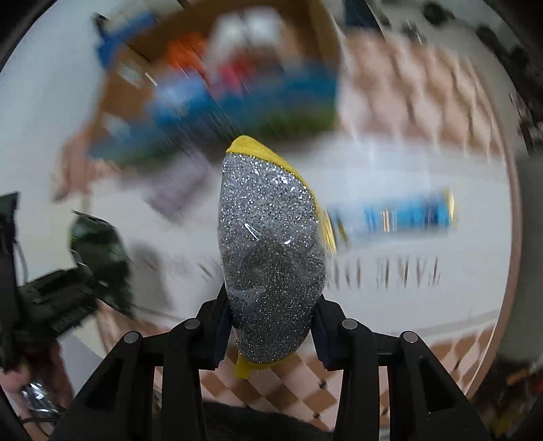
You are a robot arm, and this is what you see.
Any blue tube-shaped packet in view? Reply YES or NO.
YES
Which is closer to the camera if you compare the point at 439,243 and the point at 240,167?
the point at 240,167
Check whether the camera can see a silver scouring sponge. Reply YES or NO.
YES
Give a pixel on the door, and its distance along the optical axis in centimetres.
This image doesn't seem to have a door in it.
